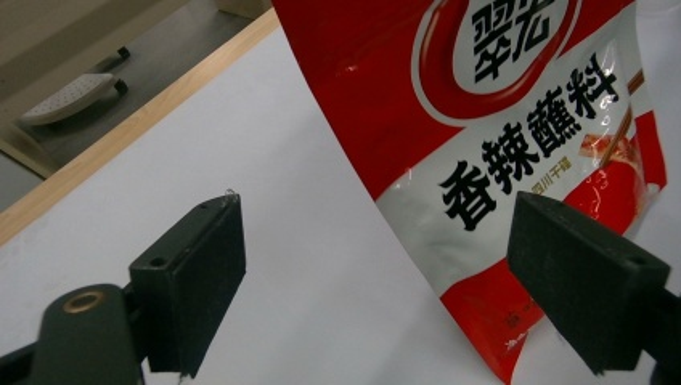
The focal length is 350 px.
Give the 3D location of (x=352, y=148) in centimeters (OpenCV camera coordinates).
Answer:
(0.4, -1.5, 12.2)

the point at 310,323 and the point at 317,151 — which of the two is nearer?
the point at 310,323

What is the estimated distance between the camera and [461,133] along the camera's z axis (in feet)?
0.47

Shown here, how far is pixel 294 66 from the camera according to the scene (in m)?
0.38

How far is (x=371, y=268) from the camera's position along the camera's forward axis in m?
0.23

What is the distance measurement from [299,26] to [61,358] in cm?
9.1

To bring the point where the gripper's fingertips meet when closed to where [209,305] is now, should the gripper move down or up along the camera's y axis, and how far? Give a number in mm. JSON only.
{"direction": "down", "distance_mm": 18}

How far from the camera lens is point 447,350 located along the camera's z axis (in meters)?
0.19

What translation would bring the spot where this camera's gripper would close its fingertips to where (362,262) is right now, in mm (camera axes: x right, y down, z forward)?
(4, 39, 118)

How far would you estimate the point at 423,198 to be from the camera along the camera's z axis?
141 millimetres

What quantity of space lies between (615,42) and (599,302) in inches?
6.56

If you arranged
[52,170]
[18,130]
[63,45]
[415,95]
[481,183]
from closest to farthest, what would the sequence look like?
[415,95], [481,183], [63,45], [52,170], [18,130]

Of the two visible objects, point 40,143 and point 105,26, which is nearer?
point 105,26

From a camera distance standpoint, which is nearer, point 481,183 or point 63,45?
point 481,183

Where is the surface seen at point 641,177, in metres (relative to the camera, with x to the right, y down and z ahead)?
(0.166, -0.008, 0.191)

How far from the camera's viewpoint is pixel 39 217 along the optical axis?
359 millimetres

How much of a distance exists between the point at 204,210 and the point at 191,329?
2.8cm

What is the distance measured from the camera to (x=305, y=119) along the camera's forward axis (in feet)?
1.07

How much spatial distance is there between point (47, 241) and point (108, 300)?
337 mm

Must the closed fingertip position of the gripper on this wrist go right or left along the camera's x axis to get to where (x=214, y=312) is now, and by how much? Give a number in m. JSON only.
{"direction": "left", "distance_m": 0.039}

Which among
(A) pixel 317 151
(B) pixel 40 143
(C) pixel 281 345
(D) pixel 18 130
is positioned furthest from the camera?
(B) pixel 40 143

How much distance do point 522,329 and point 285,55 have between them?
1.156 feet

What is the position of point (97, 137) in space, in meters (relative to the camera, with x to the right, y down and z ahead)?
(-1.040, -0.237, 1.475)

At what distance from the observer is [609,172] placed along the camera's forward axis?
0.18 meters

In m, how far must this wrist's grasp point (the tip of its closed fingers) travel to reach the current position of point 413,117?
0.04

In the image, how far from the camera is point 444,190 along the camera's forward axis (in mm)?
143

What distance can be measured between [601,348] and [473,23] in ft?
0.35
